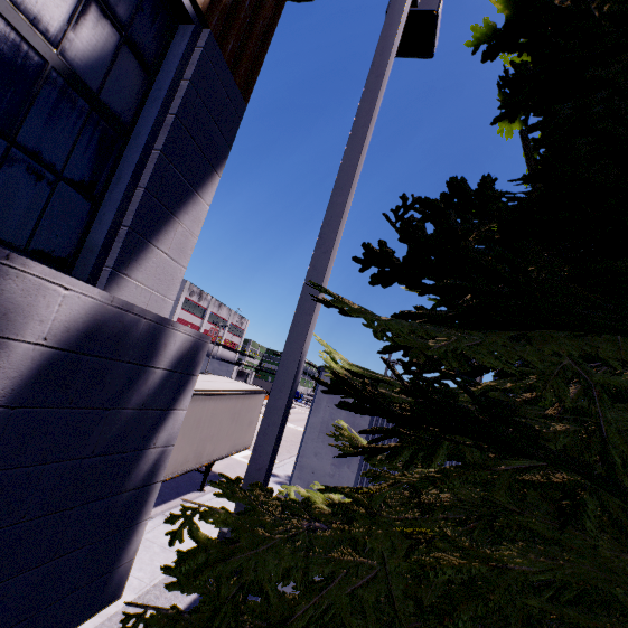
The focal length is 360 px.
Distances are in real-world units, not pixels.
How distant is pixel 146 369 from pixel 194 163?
1.16 metres

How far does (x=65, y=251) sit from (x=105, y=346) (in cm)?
48

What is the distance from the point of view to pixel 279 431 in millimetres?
3036

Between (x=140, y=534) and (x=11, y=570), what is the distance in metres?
0.76

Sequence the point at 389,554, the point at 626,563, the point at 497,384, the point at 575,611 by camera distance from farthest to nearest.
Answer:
the point at 497,384, the point at 389,554, the point at 626,563, the point at 575,611

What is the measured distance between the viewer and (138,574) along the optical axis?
24.9ft

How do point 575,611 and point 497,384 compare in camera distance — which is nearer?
point 575,611

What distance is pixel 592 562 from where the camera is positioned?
1.28 metres

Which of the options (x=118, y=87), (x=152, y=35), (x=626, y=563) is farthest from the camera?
(x=152, y=35)

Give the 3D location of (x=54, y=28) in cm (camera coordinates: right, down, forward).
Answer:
(-96, -105, 135)

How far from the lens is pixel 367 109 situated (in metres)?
3.70

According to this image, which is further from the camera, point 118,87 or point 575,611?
point 118,87

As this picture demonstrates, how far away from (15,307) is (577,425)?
282 cm

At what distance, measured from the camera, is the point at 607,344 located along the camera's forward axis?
2232 millimetres

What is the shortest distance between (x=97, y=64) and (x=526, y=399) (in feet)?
10.1

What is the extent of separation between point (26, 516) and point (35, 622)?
0.54 meters

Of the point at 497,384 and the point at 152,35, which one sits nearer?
the point at 152,35

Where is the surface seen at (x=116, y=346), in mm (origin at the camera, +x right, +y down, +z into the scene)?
(-834, 141, 1513)

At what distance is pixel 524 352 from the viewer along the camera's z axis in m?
2.13

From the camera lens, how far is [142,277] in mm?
1838

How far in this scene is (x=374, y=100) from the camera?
12.2 feet

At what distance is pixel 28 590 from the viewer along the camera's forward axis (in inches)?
53.1

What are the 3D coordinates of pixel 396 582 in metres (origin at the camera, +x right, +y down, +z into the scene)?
(0.47, 1.52, 1.98)
